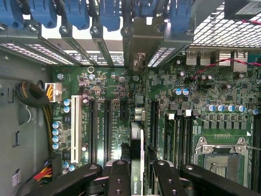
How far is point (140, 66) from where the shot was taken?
0.603 ft

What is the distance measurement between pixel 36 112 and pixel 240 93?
26.4cm

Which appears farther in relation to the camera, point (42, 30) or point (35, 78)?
point (35, 78)

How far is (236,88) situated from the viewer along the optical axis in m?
0.219

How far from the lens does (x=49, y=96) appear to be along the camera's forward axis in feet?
0.606

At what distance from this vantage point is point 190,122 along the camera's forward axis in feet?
0.708

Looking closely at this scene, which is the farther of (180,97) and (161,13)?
(180,97)

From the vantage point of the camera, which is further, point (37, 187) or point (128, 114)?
point (128, 114)

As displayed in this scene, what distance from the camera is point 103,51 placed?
0.139m

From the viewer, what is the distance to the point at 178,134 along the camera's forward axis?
21.8cm

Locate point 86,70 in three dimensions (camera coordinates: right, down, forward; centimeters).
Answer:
(-5.8, -4.0, 21.3)

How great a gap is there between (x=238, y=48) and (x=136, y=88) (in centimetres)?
12.9

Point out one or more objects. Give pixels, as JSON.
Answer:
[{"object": "gpu", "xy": [137, 141]}]

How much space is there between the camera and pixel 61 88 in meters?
0.212

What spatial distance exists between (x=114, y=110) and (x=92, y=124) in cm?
3.6

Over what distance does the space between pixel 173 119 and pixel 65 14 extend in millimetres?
164

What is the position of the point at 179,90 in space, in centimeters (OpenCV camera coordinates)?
(6.5, -1.2, 21.0)

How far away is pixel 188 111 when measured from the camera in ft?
0.654
